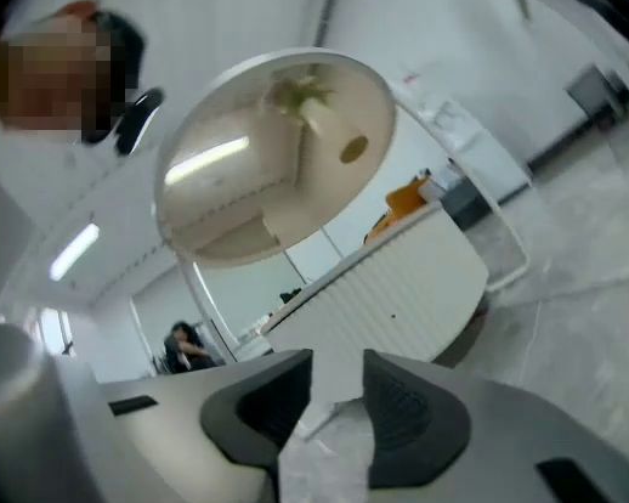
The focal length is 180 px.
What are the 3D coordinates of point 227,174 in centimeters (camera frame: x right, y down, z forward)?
(-16.0, -14.1, 31.6)

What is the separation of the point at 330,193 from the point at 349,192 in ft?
0.24

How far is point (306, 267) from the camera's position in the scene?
3.79 meters

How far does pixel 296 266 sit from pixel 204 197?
11.447 ft

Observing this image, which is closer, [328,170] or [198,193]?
[198,193]

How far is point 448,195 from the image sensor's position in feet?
3.11

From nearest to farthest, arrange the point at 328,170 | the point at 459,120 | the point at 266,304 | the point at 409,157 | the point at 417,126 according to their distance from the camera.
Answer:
the point at 328,170, the point at 459,120, the point at 417,126, the point at 409,157, the point at 266,304

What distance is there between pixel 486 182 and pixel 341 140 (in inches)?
45.34

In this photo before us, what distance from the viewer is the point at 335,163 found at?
1.576 feet

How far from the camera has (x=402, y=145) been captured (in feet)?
5.36

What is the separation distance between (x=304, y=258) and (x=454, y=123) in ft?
10.91

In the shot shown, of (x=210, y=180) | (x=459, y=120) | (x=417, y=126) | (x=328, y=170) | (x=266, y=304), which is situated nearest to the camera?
(x=210, y=180)

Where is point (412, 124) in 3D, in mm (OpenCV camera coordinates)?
(888, -1233, 1421)

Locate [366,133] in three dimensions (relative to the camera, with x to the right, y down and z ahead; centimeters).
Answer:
(12.1, -29.9, 40.8)

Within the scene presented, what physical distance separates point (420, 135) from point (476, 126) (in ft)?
2.35

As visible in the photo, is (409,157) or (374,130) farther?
(409,157)

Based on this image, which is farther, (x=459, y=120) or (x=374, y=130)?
(x=459, y=120)

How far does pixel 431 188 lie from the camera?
1.02 meters

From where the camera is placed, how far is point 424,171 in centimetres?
156.4

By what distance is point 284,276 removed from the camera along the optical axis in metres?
3.82

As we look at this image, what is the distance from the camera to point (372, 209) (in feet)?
8.35

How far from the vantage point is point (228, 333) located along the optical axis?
3.35m

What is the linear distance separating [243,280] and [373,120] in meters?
3.82
